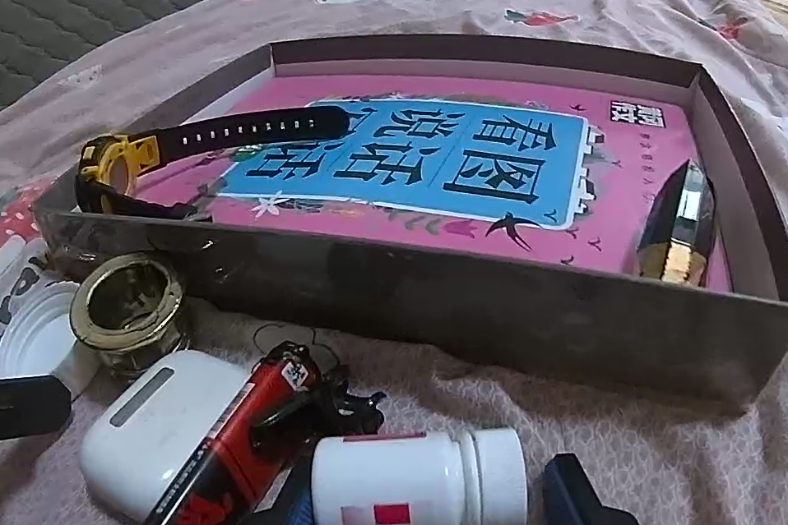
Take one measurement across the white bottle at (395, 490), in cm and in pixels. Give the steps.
Real size: about 4.7 cm
Opposite edges: (311, 495), (526, 484)
Size in pixels = sqrt((526 - 311)^2 + (495 - 484)^2) = 215 px
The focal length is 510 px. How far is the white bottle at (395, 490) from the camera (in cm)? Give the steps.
Distance from the camera = focal length * real size / size in pixels = 510 * 4.7 / 215 = 11.1 cm
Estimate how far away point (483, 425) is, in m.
0.134
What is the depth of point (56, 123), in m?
0.322
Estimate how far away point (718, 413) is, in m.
0.130
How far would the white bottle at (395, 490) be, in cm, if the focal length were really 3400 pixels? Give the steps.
Distance from the camera = focal length * real size / size in pixels = 3400 * 4.7 / 215 = 74.3 cm
